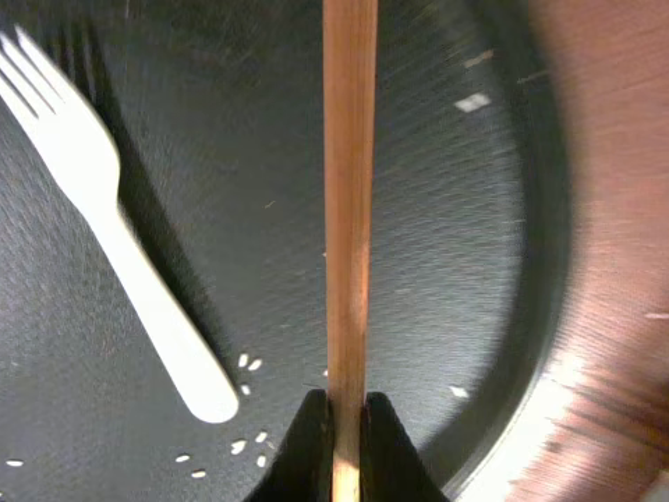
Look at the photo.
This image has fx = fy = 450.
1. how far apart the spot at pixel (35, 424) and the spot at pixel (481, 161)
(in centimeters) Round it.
My estimate is 24 cm.
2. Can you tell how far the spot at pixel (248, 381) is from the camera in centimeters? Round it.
Close to 20 cm.
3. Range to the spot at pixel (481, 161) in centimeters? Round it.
Roughly 17 cm.
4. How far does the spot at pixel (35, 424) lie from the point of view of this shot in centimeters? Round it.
22 cm or so.
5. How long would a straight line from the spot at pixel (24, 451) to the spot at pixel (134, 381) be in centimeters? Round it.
Looks like 8 cm.
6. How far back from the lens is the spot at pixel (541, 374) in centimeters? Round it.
Looks like 20 cm.
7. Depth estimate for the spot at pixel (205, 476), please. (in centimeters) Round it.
The camera is 23 cm from the spot at pixel (205, 476).
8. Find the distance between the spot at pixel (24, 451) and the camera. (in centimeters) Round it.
About 22 cm.
